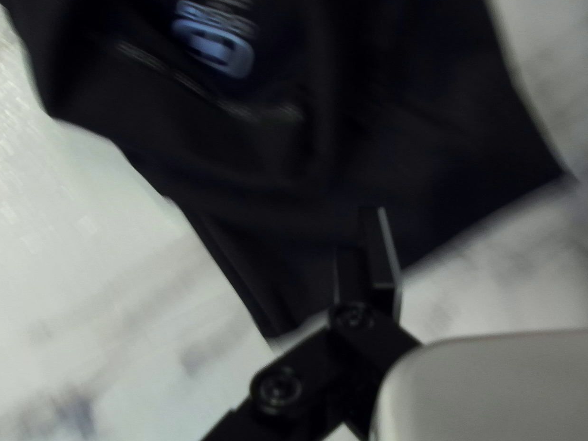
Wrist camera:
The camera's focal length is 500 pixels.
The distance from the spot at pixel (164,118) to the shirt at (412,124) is sixteen centimetres.
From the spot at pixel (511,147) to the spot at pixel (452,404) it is thirty-one centimetres.
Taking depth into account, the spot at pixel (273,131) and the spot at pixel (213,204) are six centimetres apart.
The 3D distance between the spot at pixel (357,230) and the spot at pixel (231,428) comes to twenty-five centimetres.
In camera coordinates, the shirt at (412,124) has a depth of thirty-two centimetres.
